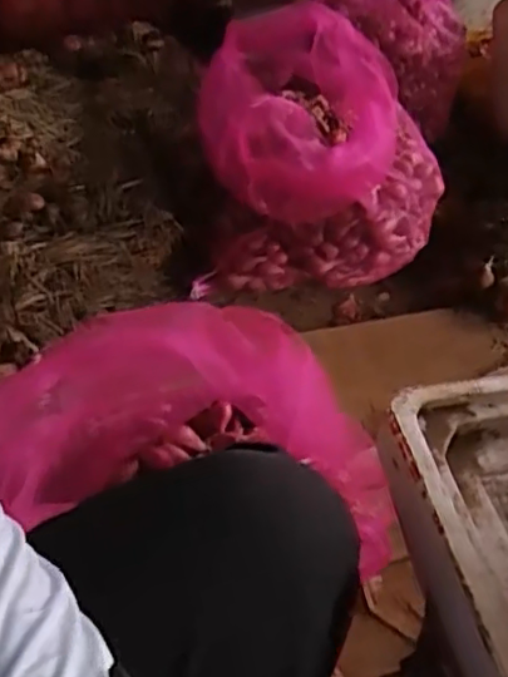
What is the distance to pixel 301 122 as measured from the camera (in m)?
1.127

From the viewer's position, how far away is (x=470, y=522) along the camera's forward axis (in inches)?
17.74

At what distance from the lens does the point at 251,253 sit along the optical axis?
112.2 centimetres

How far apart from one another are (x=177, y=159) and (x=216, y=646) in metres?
0.920

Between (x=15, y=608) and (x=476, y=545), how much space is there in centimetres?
25.0

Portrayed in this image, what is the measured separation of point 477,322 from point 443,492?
71.2cm

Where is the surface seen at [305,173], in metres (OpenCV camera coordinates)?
(0.068, -0.219, 0.975)

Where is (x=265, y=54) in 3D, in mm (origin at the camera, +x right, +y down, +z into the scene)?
(17, -435, 1109)

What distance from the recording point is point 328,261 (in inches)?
43.26

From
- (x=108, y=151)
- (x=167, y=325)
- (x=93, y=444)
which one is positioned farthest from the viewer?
(x=108, y=151)

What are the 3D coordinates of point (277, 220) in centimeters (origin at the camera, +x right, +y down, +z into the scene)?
(3.4, -17.0, 106.4)

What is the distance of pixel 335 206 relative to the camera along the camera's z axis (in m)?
1.018

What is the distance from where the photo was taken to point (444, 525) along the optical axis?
0.426 metres

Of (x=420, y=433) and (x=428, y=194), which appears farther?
(x=428, y=194)

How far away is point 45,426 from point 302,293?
0.521 m

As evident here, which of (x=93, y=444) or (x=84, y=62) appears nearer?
(x=93, y=444)

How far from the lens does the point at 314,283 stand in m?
1.170

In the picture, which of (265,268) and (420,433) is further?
(265,268)

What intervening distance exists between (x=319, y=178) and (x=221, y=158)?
0.441 ft

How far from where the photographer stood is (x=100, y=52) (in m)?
1.317

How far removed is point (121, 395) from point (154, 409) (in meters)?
0.051

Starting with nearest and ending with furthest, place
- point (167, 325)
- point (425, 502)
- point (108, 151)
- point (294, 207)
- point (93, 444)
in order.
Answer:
1. point (425, 502)
2. point (167, 325)
3. point (93, 444)
4. point (294, 207)
5. point (108, 151)

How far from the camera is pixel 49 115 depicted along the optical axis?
114.4 cm
